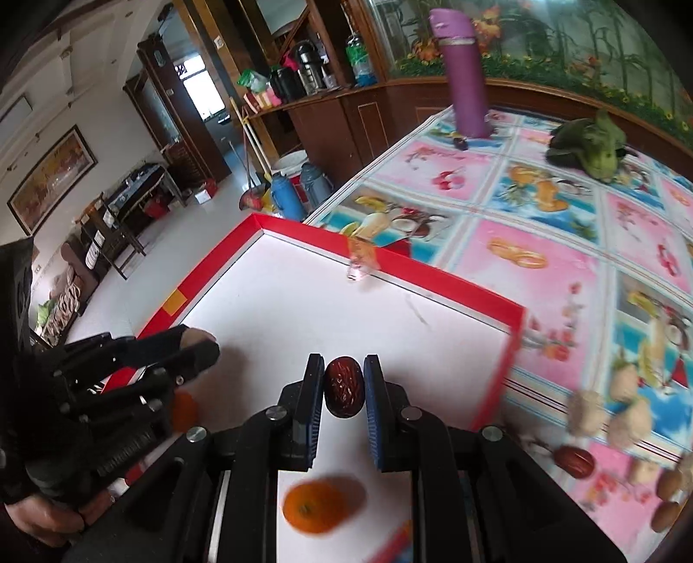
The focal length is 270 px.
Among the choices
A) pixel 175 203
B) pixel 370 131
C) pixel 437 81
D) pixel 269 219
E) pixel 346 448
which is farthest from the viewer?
pixel 175 203

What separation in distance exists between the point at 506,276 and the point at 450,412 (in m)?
0.113

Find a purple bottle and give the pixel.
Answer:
[466,72]

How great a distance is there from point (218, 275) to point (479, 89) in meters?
0.439

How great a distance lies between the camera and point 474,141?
32.7 cm

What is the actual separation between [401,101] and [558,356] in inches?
53.76

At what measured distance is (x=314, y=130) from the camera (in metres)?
1.339

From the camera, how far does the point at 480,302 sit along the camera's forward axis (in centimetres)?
14.9

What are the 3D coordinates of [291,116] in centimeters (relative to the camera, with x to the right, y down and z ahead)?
(-30.9, -105.6, 132.5)

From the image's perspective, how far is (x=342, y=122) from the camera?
1.183 metres

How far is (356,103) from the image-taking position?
109.7 centimetres

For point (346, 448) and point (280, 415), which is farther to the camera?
point (346, 448)

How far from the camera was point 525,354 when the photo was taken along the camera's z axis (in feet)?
0.451

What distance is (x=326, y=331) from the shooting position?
0.185 m

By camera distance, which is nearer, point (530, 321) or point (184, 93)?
point (530, 321)

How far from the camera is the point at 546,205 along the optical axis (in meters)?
0.206

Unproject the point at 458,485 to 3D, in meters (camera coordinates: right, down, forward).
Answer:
(0.027, 0.046, 0.047)

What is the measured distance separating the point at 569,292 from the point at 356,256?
167mm

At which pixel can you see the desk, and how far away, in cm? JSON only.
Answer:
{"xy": [542, 225], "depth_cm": 19.2}

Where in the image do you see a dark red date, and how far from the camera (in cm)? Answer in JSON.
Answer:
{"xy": [343, 386], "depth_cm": 10.9}
